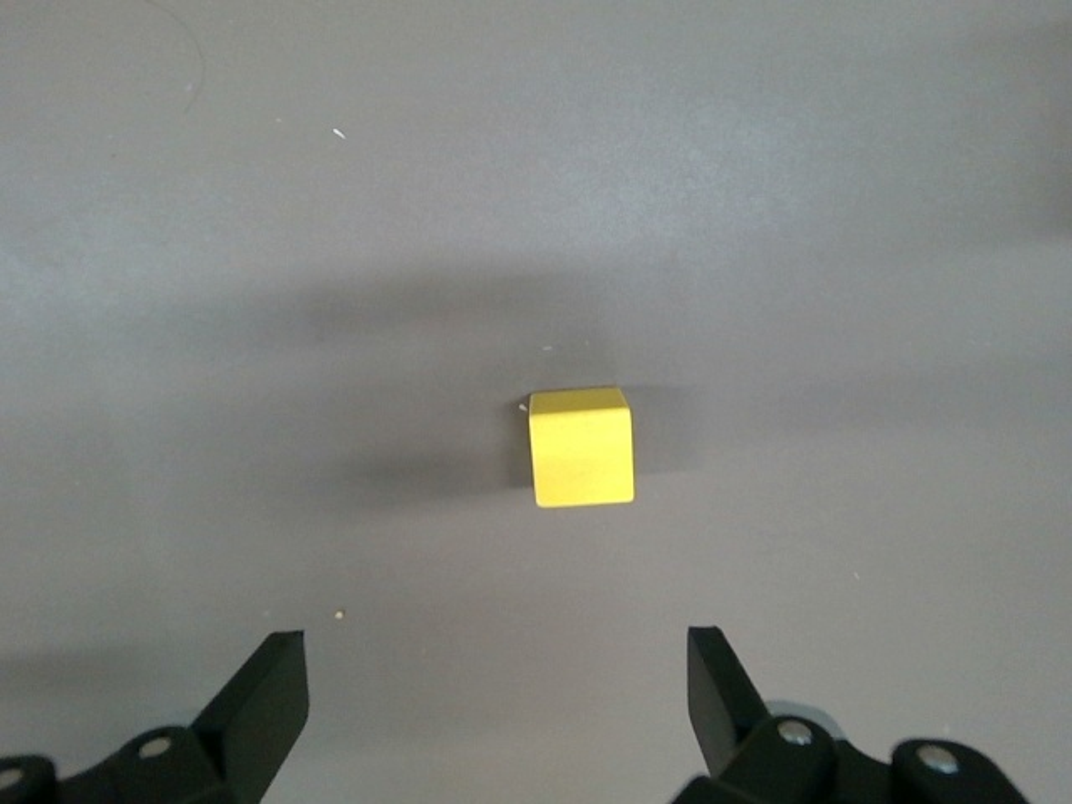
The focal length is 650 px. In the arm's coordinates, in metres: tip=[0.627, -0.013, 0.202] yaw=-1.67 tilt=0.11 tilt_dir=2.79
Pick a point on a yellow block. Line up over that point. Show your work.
Yellow block: at (578, 427)
Where the gripper would land: (527, 426)
Gap right in the image ≈ 0.027 m
Gap up in the image ≈ 0.010 m
Image right, in the arm's axes = (cos(yaw), sin(yaw)) = (cos(-1.67), sin(-1.67)) = (-0.099, -0.995)
Image up, in the arm's axes = (-sin(yaw), cos(yaw)) = (0.995, -0.099)
Move = gap right × image right + gap up × image up = 0.027 × (-0.099, -0.995) + 0.010 × (0.995, -0.099) = (0.007, -0.028) m
New position = tip + move = (0.627, -0.013) + (0.007, -0.028) = (0.634, -0.041) m
Length of the move = √(0.007² + (-0.028)²) = 0.029 m
Lined up before moving (within 0.02 m)? 0.029 ≥ 0.02, so no
